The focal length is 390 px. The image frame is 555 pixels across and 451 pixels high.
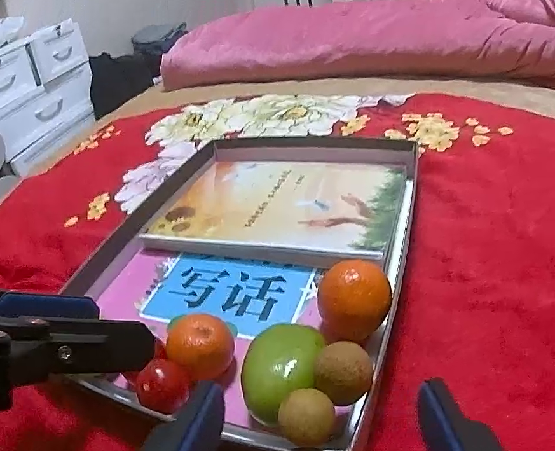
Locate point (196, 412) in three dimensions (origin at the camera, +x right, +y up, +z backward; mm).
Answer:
(-21, -46, -88)

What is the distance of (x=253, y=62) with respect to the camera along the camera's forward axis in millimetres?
751

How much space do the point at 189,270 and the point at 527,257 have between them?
248mm

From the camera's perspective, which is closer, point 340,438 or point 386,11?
point 340,438

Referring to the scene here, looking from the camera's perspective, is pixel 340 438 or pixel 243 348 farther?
pixel 243 348

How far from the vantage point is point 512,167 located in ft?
1.038

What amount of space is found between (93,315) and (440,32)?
0.718 meters

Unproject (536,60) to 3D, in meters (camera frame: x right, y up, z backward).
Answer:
(0.451, 0.323, -0.551)

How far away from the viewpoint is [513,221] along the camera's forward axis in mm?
261

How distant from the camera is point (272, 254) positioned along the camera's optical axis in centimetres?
28.1

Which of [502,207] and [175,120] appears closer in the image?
[502,207]

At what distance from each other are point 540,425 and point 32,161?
62.49 inches

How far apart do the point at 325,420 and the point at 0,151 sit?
143.5 centimetres

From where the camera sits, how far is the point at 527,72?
0.575 metres

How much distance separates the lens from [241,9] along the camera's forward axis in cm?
318.3

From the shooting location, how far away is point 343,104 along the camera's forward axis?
51.5 centimetres

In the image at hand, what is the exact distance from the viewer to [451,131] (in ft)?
1.263

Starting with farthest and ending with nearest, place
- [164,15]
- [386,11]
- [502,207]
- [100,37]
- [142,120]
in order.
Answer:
1. [164,15]
2. [100,37]
3. [386,11]
4. [142,120]
5. [502,207]

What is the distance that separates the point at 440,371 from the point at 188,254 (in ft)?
0.691

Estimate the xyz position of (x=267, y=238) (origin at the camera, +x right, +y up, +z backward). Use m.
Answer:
(-0.008, -0.009, -0.288)

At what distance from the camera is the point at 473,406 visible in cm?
15.8

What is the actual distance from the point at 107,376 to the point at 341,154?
0.292 metres

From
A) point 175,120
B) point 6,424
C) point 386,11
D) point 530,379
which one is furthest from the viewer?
point 386,11
